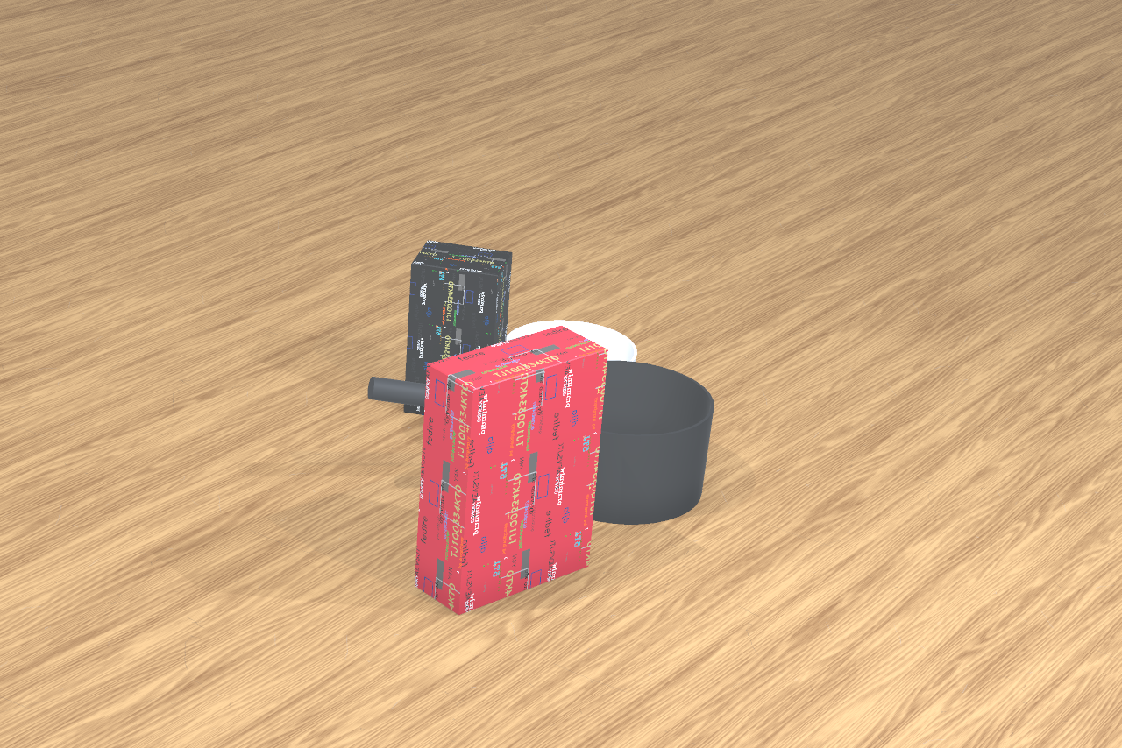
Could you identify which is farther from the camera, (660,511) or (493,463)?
(660,511)

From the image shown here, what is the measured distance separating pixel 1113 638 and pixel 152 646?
84.8 centimetres

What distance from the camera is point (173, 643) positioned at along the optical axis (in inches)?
79.44

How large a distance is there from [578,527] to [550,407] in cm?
14.1

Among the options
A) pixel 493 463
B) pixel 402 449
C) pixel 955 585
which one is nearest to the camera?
pixel 493 463

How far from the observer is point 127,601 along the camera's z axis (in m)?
2.08

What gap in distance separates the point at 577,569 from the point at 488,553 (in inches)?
4.78

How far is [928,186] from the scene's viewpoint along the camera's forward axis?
3212mm

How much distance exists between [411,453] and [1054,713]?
69.8 cm

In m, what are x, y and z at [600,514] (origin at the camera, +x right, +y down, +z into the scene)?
(0.038, 0.133, 2.269)

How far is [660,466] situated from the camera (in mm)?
2251

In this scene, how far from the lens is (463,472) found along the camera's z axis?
80.34 inches

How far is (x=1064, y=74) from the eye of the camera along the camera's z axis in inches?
146.95

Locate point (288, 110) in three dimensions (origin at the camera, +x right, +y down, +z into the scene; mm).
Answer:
(-375, -363, 3299)

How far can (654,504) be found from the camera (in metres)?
2.27

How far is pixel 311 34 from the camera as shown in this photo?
363.1cm

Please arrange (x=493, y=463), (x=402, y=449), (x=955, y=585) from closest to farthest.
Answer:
(x=493, y=463) → (x=955, y=585) → (x=402, y=449)

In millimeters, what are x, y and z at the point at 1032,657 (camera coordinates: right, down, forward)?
(414, 249, 2102)

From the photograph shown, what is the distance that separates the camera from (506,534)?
2098mm

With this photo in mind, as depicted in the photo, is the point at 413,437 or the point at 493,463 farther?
the point at 413,437

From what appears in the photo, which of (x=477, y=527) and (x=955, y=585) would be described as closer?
(x=477, y=527)

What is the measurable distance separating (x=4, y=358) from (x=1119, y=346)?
125.1 cm

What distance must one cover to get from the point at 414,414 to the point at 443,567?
0.39m
